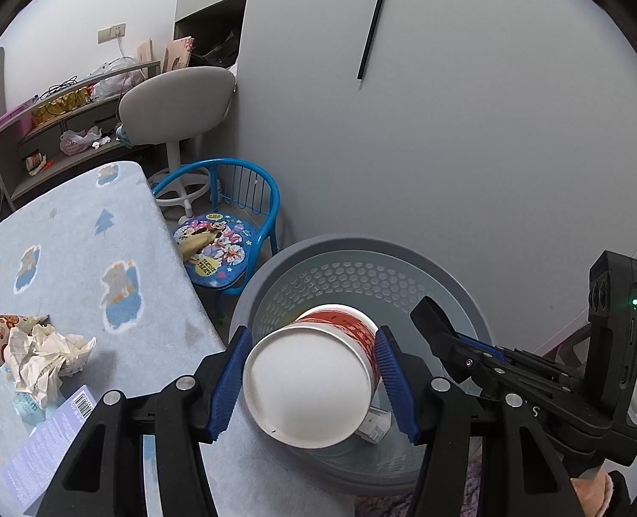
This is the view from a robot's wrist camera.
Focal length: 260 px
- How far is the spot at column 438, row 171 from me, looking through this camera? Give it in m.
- 0.353 m, roughly.
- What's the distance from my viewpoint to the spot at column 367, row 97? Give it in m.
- Close to 0.387 m.
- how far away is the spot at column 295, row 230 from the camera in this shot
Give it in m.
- Approximately 0.721 m.
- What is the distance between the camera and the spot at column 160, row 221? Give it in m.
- The spot at column 160, row 221 sits about 0.291 m away.
